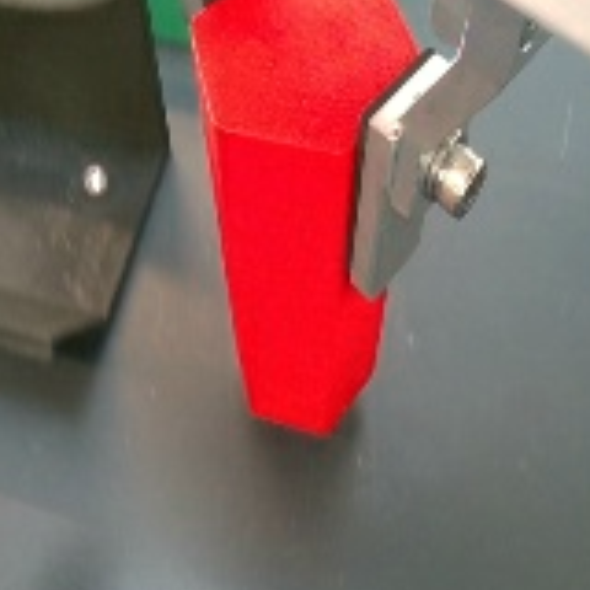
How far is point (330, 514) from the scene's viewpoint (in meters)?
0.20

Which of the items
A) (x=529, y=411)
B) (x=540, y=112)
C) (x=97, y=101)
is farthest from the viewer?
(x=540, y=112)

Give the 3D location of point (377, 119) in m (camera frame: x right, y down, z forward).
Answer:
(0.016, -0.025, 0.110)

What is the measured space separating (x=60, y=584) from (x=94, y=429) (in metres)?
0.04

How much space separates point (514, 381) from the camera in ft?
0.73

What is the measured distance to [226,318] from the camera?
232 millimetres

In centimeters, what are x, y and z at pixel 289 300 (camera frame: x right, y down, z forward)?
(-0.1, 0.1, 14.5)

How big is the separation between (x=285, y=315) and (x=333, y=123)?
0.05 m

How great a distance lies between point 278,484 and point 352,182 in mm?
111

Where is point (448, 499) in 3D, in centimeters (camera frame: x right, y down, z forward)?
(5.4, 5.4, 20.3)

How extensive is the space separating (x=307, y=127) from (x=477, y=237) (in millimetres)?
158

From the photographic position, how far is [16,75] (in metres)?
0.25

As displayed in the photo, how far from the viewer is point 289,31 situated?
0.13 metres

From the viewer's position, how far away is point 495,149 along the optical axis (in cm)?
27.4

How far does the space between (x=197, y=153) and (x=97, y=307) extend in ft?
0.25

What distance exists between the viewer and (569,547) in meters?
0.20

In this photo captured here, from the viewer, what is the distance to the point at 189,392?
0.22 metres

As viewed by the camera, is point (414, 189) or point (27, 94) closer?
point (414, 189)

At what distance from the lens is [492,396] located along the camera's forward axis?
22.0cm

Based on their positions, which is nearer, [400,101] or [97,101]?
[400,101]

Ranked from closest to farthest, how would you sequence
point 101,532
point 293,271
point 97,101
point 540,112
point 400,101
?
1. point 400,101
2. point 293,271
3. point 101,532
4. point 97,101
5. point 540,112

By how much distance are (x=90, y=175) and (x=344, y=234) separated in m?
0.16
